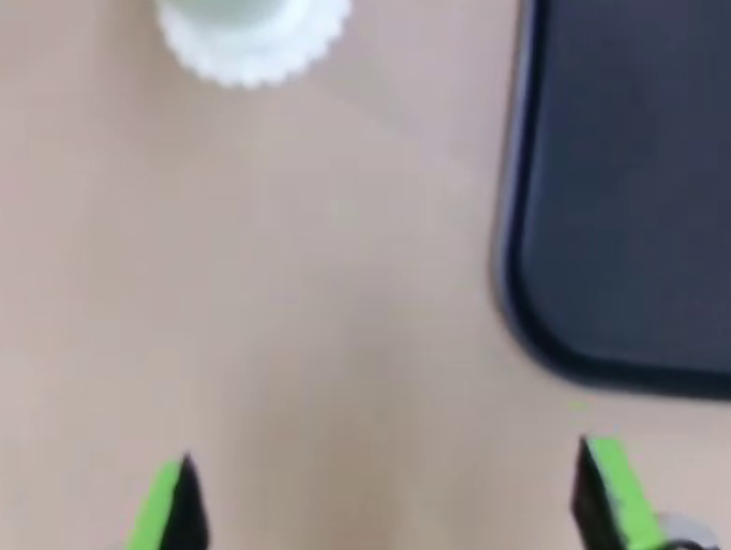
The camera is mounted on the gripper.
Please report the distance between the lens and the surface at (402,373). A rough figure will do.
about 12 in
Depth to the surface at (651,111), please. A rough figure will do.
about 11 in
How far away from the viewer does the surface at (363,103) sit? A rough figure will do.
about 12 in
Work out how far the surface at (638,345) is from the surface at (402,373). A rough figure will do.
about 4 in
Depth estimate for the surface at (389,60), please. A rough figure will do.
about 12 in
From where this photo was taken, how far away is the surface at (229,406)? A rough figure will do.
about 13 in
